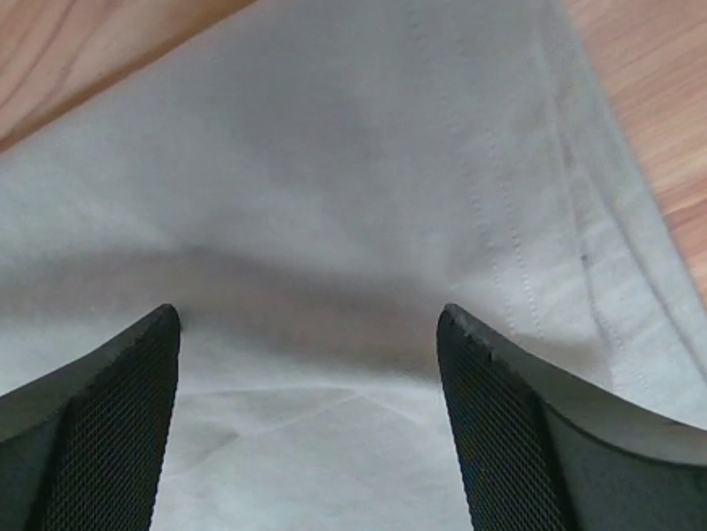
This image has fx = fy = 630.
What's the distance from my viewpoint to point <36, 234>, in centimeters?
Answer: 15.1 cm
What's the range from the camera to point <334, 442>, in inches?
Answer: 8.1 in
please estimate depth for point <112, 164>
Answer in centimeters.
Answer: 14.0 cm
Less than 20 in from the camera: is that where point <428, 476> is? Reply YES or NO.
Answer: YES
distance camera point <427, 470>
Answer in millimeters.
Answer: 216 mm
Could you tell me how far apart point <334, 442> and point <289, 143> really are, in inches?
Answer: 4.2 in
